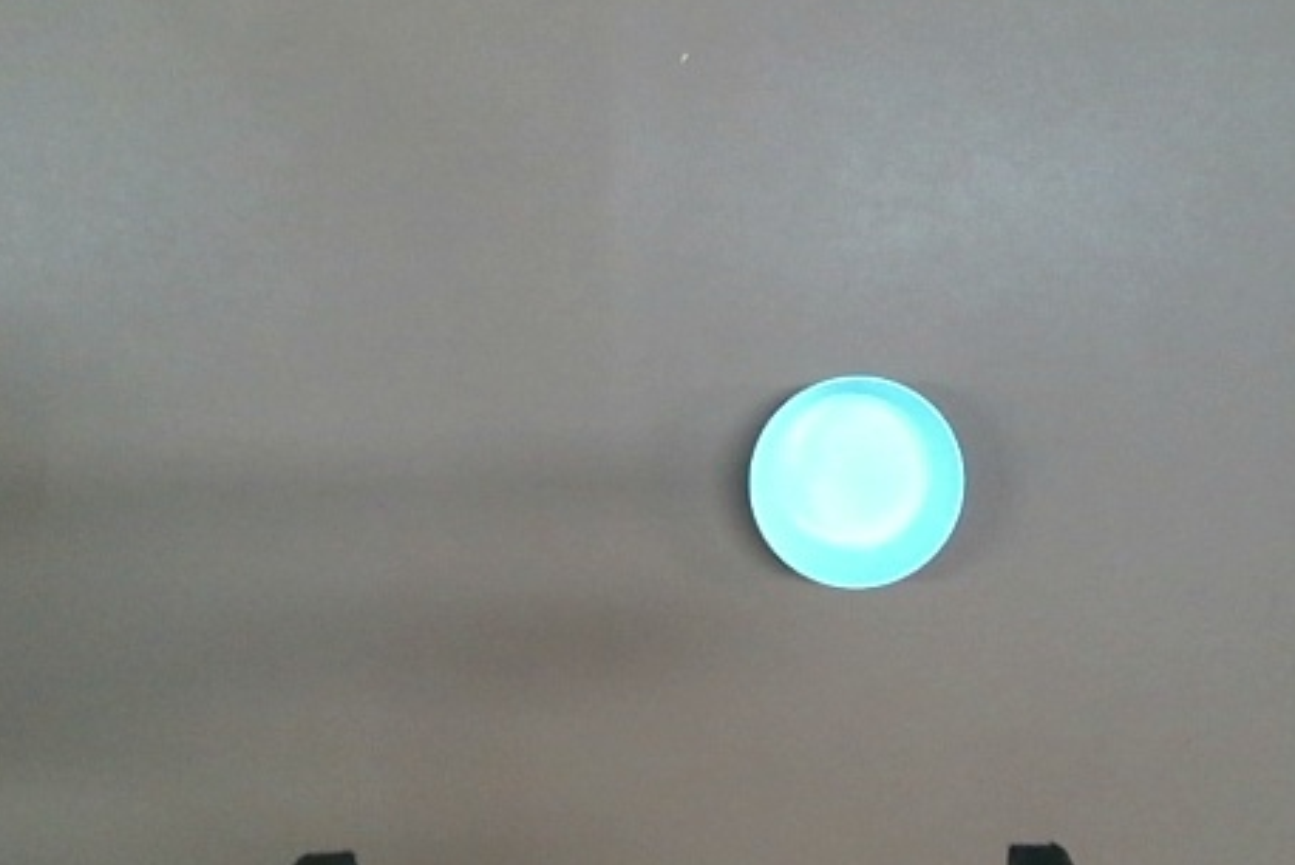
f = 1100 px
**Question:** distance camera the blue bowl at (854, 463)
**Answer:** 634 mm.

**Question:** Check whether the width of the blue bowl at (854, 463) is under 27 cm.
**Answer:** Yes.

